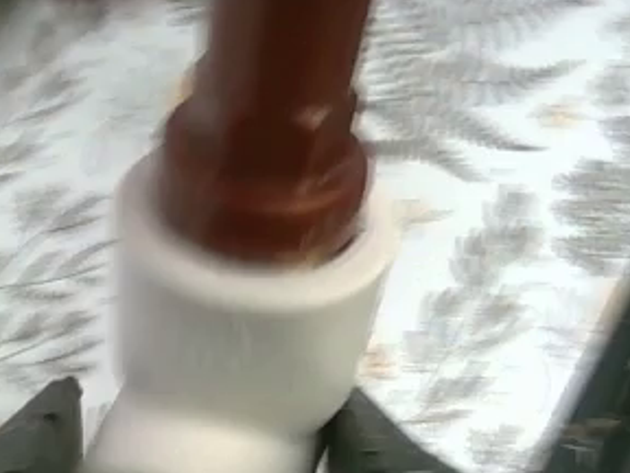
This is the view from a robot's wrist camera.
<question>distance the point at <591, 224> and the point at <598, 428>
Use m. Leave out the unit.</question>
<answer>0.081</answer>
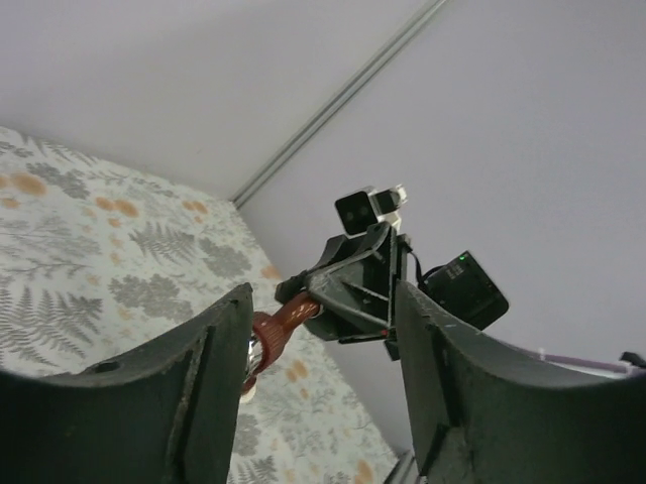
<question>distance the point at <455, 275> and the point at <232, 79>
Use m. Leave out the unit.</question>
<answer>0.582</answer>
